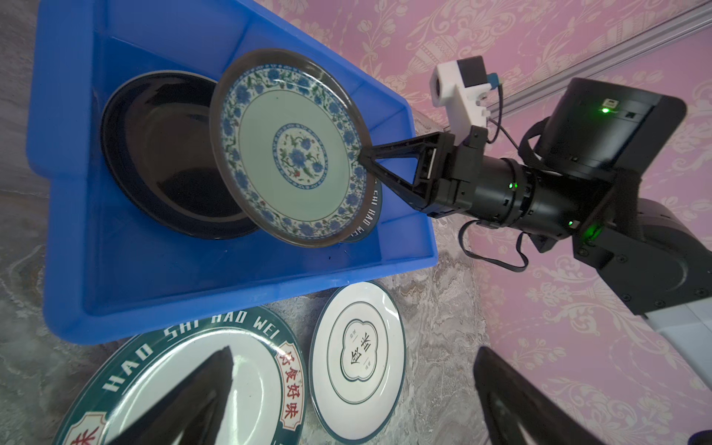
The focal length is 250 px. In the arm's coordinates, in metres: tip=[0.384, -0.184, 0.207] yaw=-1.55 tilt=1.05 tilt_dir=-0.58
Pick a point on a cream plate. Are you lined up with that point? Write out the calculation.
Cream plate: at (357, 363)
Going straight down, the gripper lands at: (202, 334)
Gap right in the picture ≈ 0.195 m
Gap up in the picture ≈ -0.047 m
Picture right, in the arm's axes = (cos(yaw), sin(yaw)) = (cos(-1.55), sin(-1.55)) = (0.021, -1.000)
Picture up, in the arm's axes = (-sin(yaw), cos(yaw)) = (1.000, 0.021)
Move = gap right · picture right + gap up · picture up = 0.195 · (0.021, -1.000) + (-0.047) · (1.000, 0.021) = (-0.043, -0.196) m
New position = tip + move = (0.384, -0.184) + (-0.043, -0.196) = (0.341, -0.380) m
Distance to move = √((-0.043)² + (-0.196)²) = 0.201 m
Lined up (within 0.02 m)? 0.201 ≥ 0.02, so no
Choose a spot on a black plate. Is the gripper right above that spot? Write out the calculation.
Black plate: at (157, 149)
Going straight down, the gripper lands at: (202, 334)
Gap right in the picture ≈ -0.061 m
Gap up in the picture ≈ 0.140 m
Picture right, in the arm's axes = (cos(yaw), sin(yaw)) = (cos(-1.55), sin(-1.55)) = (0.021, -1.000)
Picture up, in the arm's axes = (-sin(yaw), cos(yaw)) = (1.000, 0.021)
Move = gap right · picture right + gap up · picture up = -0.061 · (0.021, -1.000) + 0.140 · (1.000, 0.021) = (0.139, 0.064) m
New position = tip + move = (0.384, -0.184) + (0.139, 0.064) = (0.523, -0.120) m
Distance to move = √(0.139² + 0.064²) = 0.153 m
Lined up (within 0.02 m)? 0.153 ≥ 0.02, so no
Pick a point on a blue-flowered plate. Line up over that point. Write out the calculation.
Blue-flowered plate: at (290, 136)
Going straight down, the gripper lands at: (202, 334)
Gap right in the picture ≈ 0.016 m
Gap up in the picture ≈ 0.147 m
Picture right, in the arm's axes = (cos(yaw), sin(yaw)) = (cos(-1.55), sin(-1.55)) = (0.021, -1.000)
Picture up, in the arm's axes = (-sin(yaw), cos(yaw)) = (1.000, 0.021)
Move = gap right · picture right + gap up · picture up = 0.016 · (0.021, -1.000) + 0.147 · (1.000, 0.021) = (0.147, -0.013) m
New position = tip + move = (0.384, -0.184) + (0.147, -0.013) = (0.531, -0.197) m
Distance to move = √(0.147² + (-0.013)²) = 0.148 m
Already lined up (within 0.02 m)? 0.148 ≥ 0.02, so no
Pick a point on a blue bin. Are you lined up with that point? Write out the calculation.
Blue bin: at (134, 279)
Going straight down, the gripper lands at: (202, 334)
Gap right in the picture ≈ -0.053 m
Gap up in the picture ≈ 0.041 m
Picture right, in the arm's axes = (cos(yaw), sin(yaw)) = (cos(-1.55), sin(-1.55)) = (0.021, -1.000)
Picture up, in the arm's axes = (-sin(yaw), cos(yaw)) = (1.000, 0.021)
Move = gap right · picture right + gap up · picture up = -0.053 · (0.021, -1.000) + 0.041 · (1.000, 0.021) = (0.040, 0.054) m
New position = tip + move = (0.384, -0.184) + (0.040, 0.054) = (0.424, -0.130) m
Distance to move = √(0.040² + 0.054²) = 0.067 m
Lined up (within 0.02 m)? 0.067 ≥ 0.02, so no
